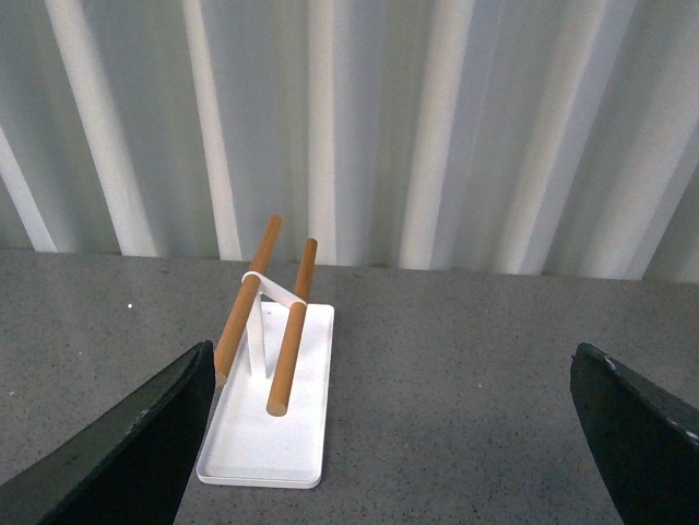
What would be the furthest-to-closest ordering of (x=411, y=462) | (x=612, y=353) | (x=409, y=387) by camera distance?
(x=612, y=353), (x=409, y=387), (x=411, y=462)

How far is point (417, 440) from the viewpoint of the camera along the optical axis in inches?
16.40

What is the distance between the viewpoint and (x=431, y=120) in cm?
56.5

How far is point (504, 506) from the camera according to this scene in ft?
1.20

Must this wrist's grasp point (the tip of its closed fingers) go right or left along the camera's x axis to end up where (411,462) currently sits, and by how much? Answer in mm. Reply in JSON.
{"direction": "right", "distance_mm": 48}

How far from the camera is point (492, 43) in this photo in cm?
51.9

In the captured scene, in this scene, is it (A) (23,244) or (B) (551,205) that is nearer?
(B) (551,205)

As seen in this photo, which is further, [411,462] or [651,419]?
[411,462]

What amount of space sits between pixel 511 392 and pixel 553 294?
0.758 feet

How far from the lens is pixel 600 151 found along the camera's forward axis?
0.61 metres

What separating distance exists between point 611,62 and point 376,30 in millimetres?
285

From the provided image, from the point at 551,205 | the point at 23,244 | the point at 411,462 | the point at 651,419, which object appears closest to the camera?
the point at 651,419

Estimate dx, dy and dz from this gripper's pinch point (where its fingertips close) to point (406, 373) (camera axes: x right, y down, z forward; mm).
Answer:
(56, 96, 390)

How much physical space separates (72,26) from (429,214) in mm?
497

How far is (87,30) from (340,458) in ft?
1.78

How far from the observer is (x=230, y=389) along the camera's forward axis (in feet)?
1.50

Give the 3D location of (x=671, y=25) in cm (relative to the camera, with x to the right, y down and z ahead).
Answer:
(38.7, -29.2, 52.1)

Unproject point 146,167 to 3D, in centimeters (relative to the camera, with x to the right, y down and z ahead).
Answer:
(-28.7, -14.3, 61.5)

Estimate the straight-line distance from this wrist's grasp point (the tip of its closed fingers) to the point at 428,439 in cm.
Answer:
35.4

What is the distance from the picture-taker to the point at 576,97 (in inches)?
20.92

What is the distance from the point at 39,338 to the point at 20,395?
0.305ft

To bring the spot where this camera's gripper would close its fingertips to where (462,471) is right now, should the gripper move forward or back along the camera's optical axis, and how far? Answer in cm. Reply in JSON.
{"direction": "forward", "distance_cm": 28.9}

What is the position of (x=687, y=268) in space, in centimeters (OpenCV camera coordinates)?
(55.4, -0.1, 70.6)

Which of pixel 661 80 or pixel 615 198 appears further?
pixel 615 198

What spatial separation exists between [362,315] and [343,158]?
0.694ft

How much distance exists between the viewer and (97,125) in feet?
1.84

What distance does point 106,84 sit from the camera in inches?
20.99
